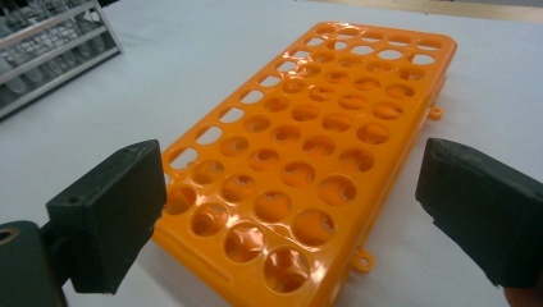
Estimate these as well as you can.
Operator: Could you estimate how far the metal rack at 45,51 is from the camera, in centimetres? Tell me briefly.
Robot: The depth of the metal rack at 45,51 is 33.8 centimetres.
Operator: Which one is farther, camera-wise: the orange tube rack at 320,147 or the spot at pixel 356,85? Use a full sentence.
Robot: Measured from the camera, the farther of the orange tube rack at 320,147 and the spot at pixel 356,85 is the spot at pixel 356,85.
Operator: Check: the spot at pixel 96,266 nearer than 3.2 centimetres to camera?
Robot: no
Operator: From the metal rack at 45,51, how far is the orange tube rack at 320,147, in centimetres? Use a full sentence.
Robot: The straight-line distance between the metal rack at 45,51 and the orange tube rack at 320,147 is 37.2 centimetres.
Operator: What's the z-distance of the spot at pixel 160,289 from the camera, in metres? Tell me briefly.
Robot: The spot at pixel 160,289 sits 0.162 metres from the camera.
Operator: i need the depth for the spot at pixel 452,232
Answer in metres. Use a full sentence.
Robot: From where the picture was taken, the spot at pixel 452,232 is about 0.078 metres away.
